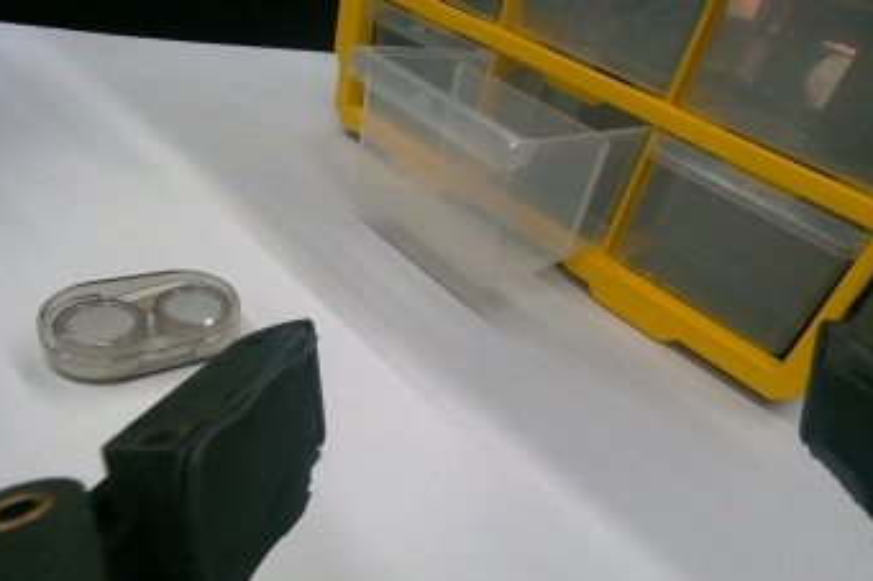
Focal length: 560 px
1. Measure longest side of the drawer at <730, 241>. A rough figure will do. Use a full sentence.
The overall length of the drawer at <730, 241> works out to 0.11m.
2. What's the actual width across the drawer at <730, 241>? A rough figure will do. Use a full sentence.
A grasp on the drawer at <730, 241> requires a jaw opening of about 0.08m.
